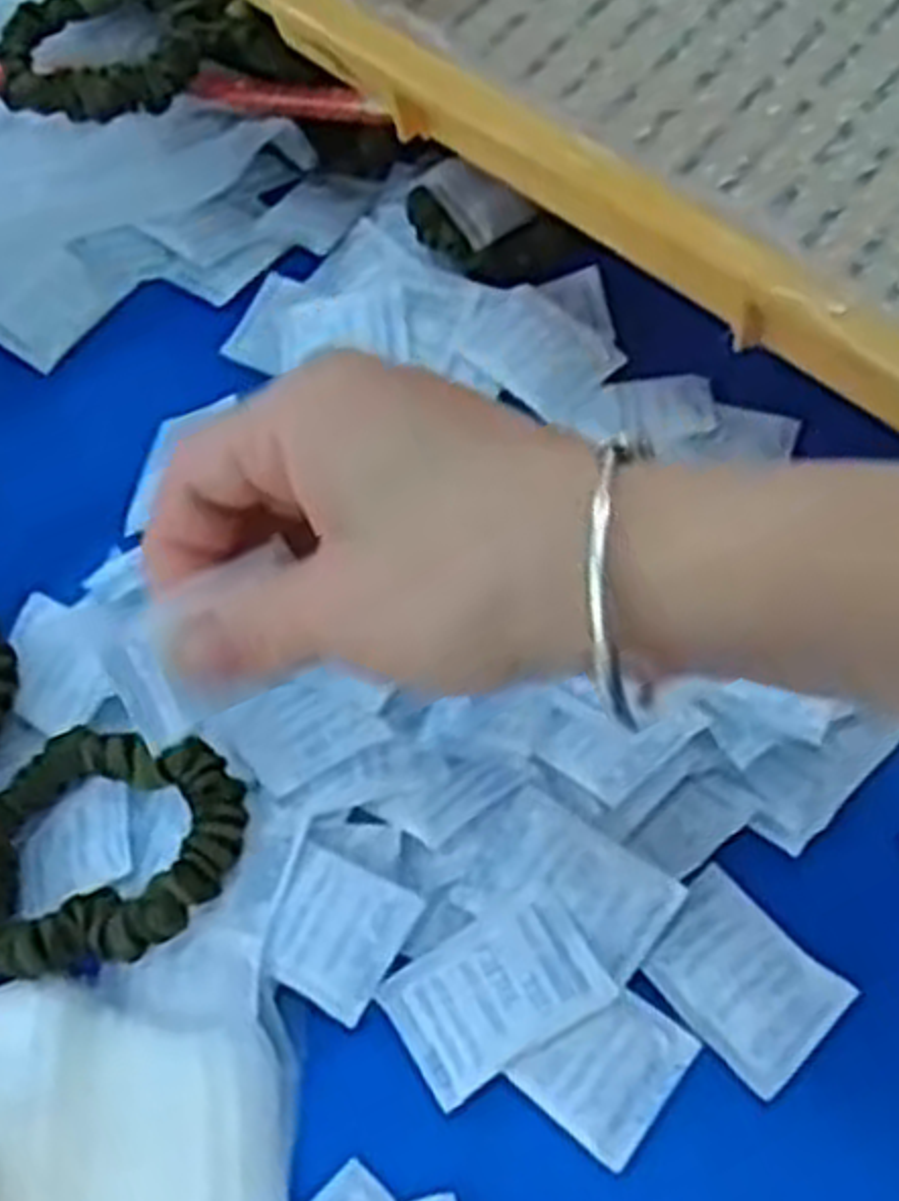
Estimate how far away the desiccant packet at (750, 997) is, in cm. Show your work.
Endpoints: (672, 923), (814, 1050)
True size: about 4.4 cm
Apparent size = sqrt((814 - 672)^2 + (1050 - 923)^2) = 191 px
Focal length: about 1520 px
Distance = focal length * true size / apparent size = 1520 * 4.4 / 191 = 35.0 cm
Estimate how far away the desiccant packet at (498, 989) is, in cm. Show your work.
Endpoints: (408, 1051), (582, 932)
True size: about 4.8 cm
Apparent size = sqrt((582 - 408)^2 + (1051 - 932)^2) = 211 px
Distance = focal length * true size / apparent size = 1520 * 4.8 / 211 = 34.6 cm
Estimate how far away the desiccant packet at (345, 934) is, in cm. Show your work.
Endpoints: (369, 870), (302, 998)
True size: about 3.4 cm
Apparent size = sqrt((369 - 302)^2 + (998 - 870)^2) = 144 px
Distance = focal length * true size / apparent size = 1520 * 3.4 / 144 = 35.9 cm
